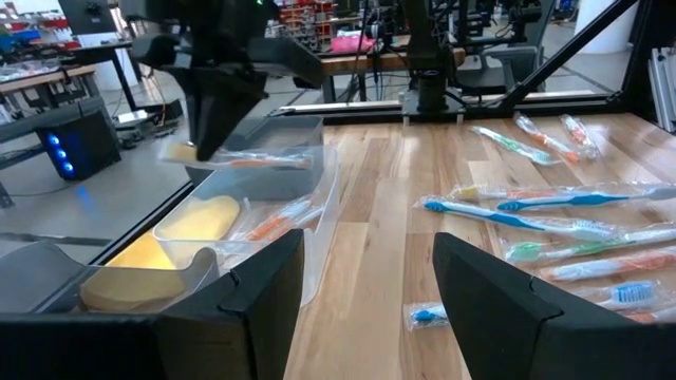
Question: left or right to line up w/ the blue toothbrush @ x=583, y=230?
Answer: right

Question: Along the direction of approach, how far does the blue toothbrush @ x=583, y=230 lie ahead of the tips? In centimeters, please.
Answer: 20.2

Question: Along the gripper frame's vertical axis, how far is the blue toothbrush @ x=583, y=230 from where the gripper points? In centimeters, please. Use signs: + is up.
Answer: -9.1

